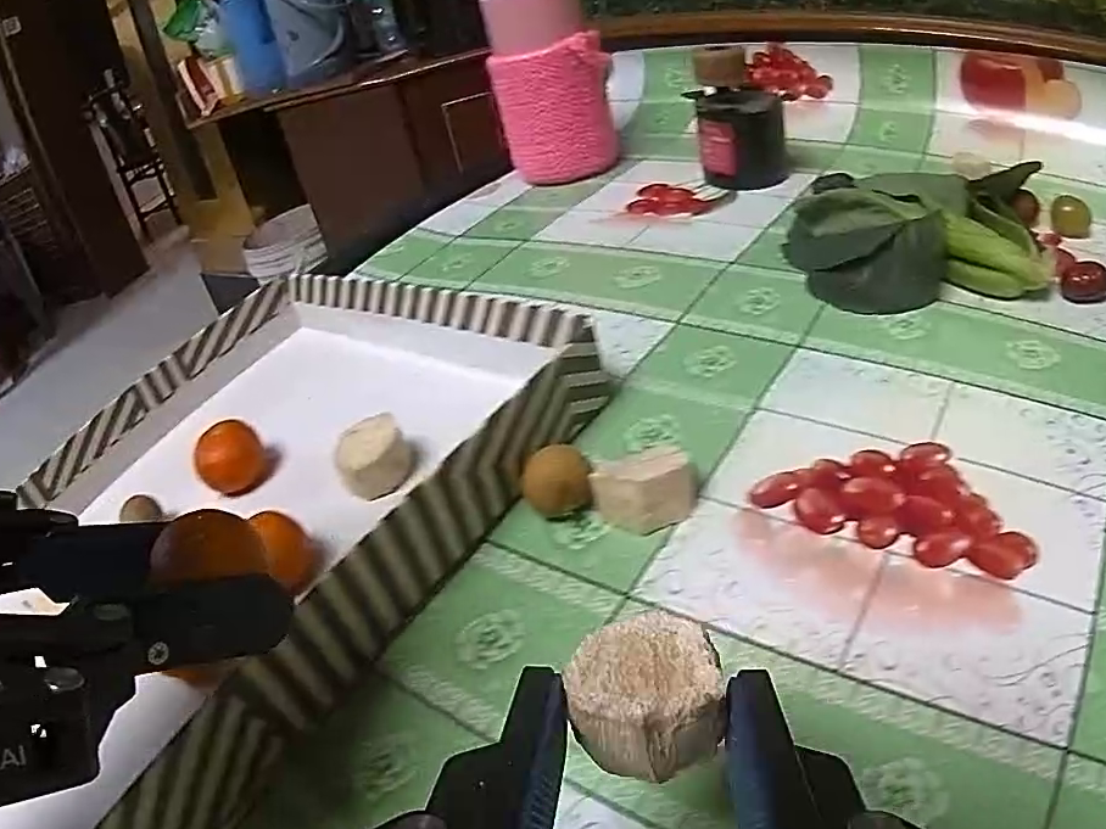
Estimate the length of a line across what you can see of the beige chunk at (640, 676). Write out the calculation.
Physical span ~ 2.9 cm
Opposite edges: (619, 618), (677, 776)
Span in the image = sqrt((677 - 619)**2 + (776 - 618)**2) = 168 px
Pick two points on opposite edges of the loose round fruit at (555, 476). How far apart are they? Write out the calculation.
Physical span ~ 2.5 cm
Opposite edges: (554, 444), (557, 520)
Span in the image = sqrt((557 - 554)**2 + (520 - 444)**2) = 76 px
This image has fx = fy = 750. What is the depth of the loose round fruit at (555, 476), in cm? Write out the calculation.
Depth = focal length * physical span / span in the image = 750 * 2.5 / 76 = 24.7 cm
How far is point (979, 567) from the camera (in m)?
0.210
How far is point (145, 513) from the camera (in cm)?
26.8
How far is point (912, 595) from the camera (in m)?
0.208
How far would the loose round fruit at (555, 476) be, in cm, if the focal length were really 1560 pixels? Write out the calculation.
Depth = focal length * physical span / span in the image = 1560 * 2.5 / 76 = 51.3 cm
